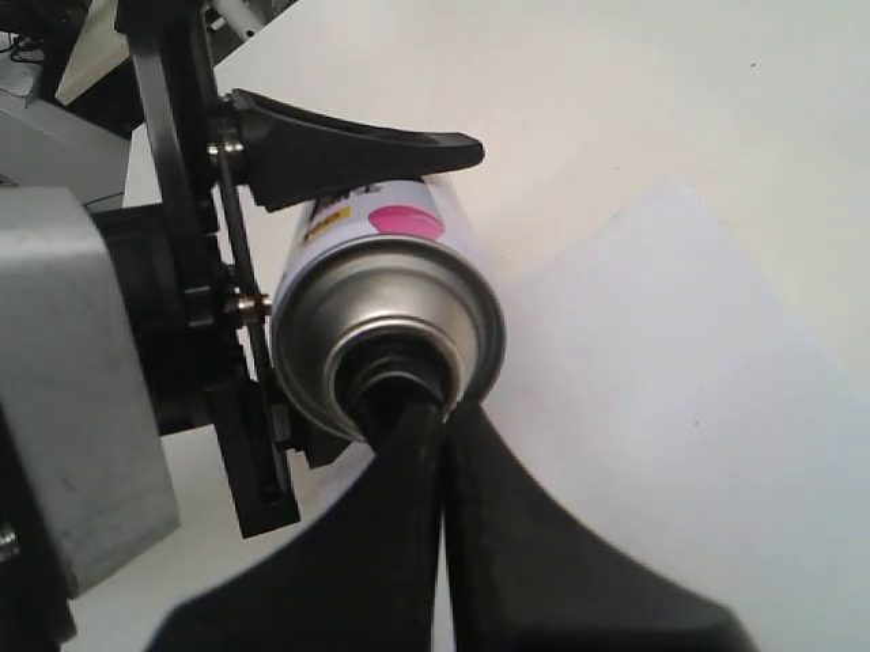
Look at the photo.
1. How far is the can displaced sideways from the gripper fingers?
0.5 inches left, approximately.
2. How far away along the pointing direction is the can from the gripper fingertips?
2.2 inches along the approach axis.
